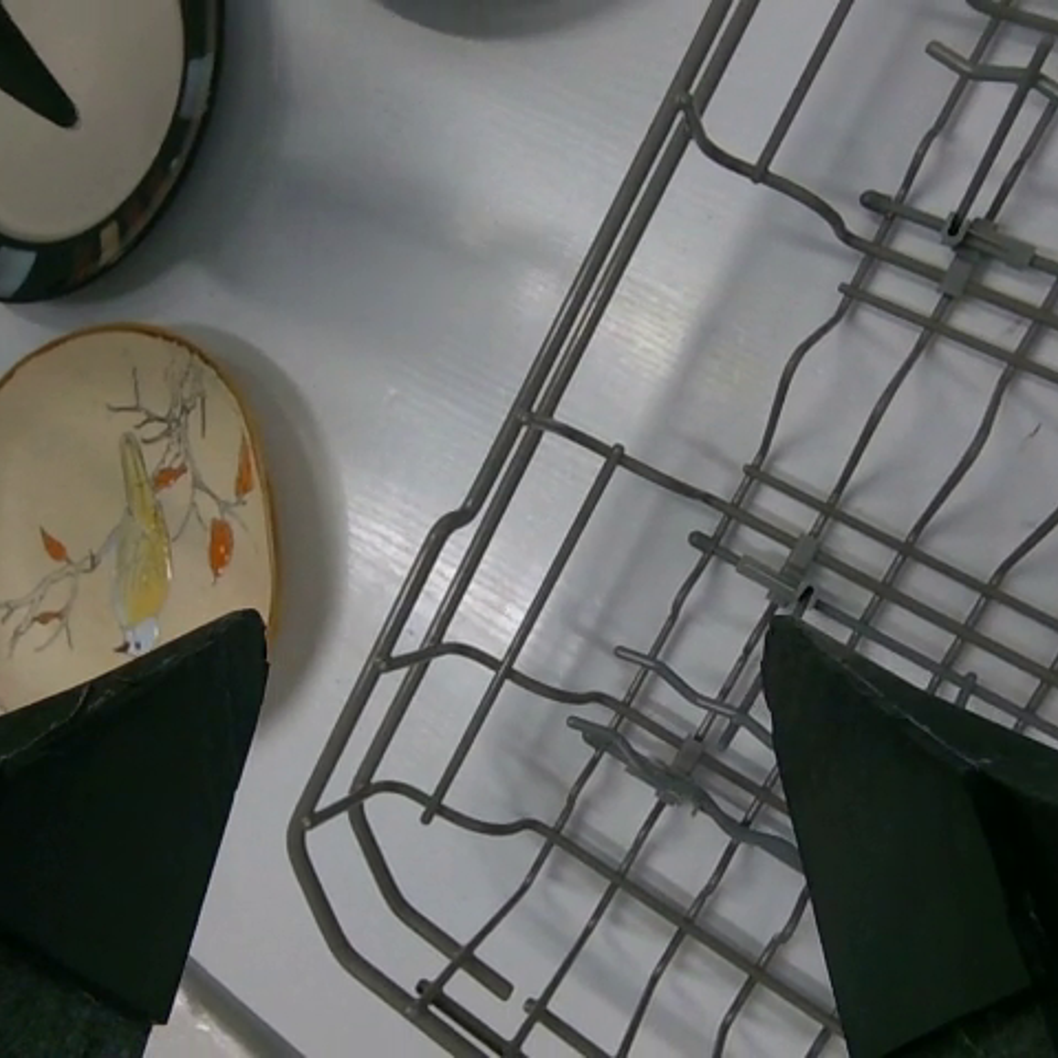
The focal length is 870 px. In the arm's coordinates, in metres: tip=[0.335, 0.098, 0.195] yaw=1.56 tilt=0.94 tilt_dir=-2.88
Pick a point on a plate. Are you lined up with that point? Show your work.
Plate: at (111, 523)
Where the gripper would land if it went straight down: (704, 584)
Gap right in the picture ≈ -0.284 m
Gap up in the picture ≈ 0.024 m
Picture right, in the arm's axes = (cos(yaw), sin(yaw)) = (cos(1.56), sin(1.56)) = (0.011, 1.000)
Picture up, in the arm's axes = (-sin(yaw), cos(yaw)) = (-1.000, 0.011)
Move = gap right × picture right + gap up × picture up = -0.284 × (0.011, 1.000) + 0.024 × (-1.000, 0.011) = (-0.027, -0.284) m
Goal = tip + move = (0.335, 0.098) + (-0.027, -0.284) = (0.308, -0.186) m
Length of the move = √((-0.027)² + (-0.284)²) = 0.285 m
Lined up (within 0.02 m)? 0.285 ≥ 0.02, so no
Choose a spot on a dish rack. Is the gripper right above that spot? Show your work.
Dish rack: at (547, 787)
Where the gripper would land if it went straight down: (704, 584)
Gap right in the picture ≈ -0.062 m
Gap up in the picture ≈ -0.081 m
Picture right, in the arm's axes = (cos(yaw), sin(yaw)) = (cos(1.56), sin(1.56)) = (0.011, 1.000)
Picture up, in the arm's axes = (-sin(yaw), cos(yaw)) = (-1.000, 0.011)
Move = gap right × picture right + gap up × picture up = -0.062 × (0.011, 1.000) + (-0.081) × (-1.000, 0.011) = (0.080, -0.063) m
Goal = tip + move = (0.335, 0.098) + (0.080, -0.063) = (0.415, 0.035) m
Length of the move = √(0.080² + (-0.063)²) = 0.102 m
Lined up (within 0.02 m)? 0.102 ≥ 0.02, so no
